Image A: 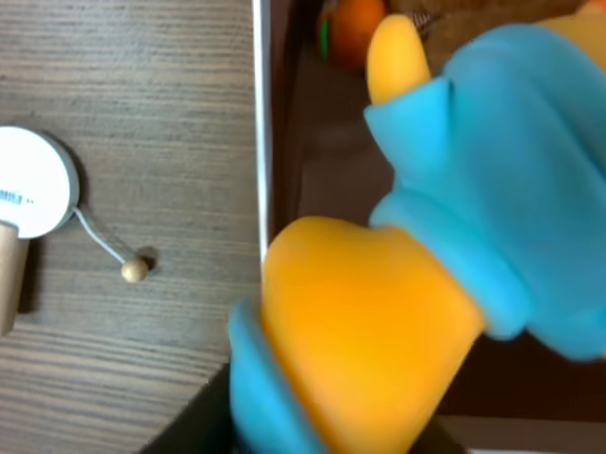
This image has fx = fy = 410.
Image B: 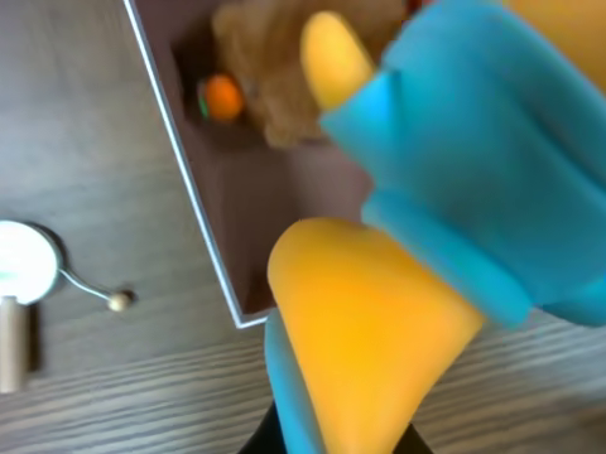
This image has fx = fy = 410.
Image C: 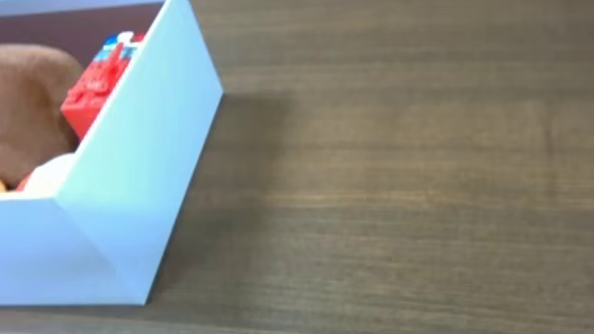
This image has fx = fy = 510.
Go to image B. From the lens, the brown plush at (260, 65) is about 20.0 centimeters away.
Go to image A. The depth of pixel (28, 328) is 21.7 centimeters.
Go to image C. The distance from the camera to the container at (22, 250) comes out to 25.4 centimeters.
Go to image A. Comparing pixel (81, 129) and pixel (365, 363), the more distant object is pixel (81, 129).
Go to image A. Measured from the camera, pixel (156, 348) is 21.2 centimeters away.
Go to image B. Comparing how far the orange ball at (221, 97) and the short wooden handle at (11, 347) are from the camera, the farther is the short wooden handle.
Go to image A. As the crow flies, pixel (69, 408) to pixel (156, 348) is 6.9 centimeters.
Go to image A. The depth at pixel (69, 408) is 22.9 centimeters.
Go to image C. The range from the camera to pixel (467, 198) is 29.1 centimeters.
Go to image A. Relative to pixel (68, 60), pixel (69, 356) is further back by 4.3 centimeters.
